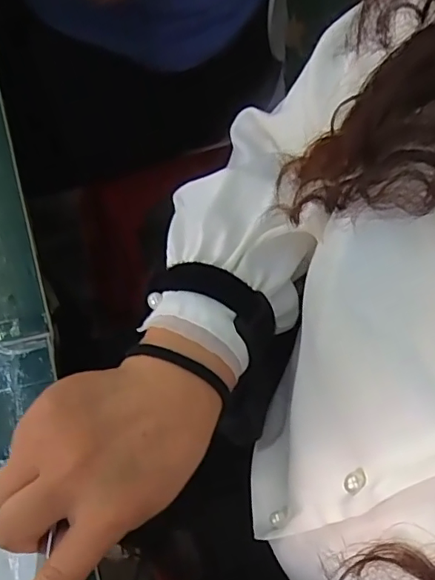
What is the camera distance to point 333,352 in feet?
0.772

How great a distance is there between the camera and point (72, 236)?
3.821 ft

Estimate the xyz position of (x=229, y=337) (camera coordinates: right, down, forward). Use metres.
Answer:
(0.005, 0.028, 0.275)

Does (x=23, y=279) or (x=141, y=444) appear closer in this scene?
(x=141, y=444)

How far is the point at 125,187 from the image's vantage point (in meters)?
0.735

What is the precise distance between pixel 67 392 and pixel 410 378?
149 mm

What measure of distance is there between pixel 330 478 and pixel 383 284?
0.086 m

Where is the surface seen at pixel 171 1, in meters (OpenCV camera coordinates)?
(-0.049, -0.255, 0.551)

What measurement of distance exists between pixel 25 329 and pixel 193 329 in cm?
11.6

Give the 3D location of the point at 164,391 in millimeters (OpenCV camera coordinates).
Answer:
(-26, 51, 248)

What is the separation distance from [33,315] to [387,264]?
0.207m

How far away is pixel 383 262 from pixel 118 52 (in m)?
0.470

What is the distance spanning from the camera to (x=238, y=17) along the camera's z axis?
0.604 metres

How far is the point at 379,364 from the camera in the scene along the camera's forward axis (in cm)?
21.9

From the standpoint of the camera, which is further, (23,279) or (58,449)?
(23,279)

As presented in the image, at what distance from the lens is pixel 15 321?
1.038ft

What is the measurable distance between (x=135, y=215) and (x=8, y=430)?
0.550 m

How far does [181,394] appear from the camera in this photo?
9.90 inches

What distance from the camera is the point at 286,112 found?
35.1 cm

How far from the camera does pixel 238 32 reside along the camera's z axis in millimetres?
621
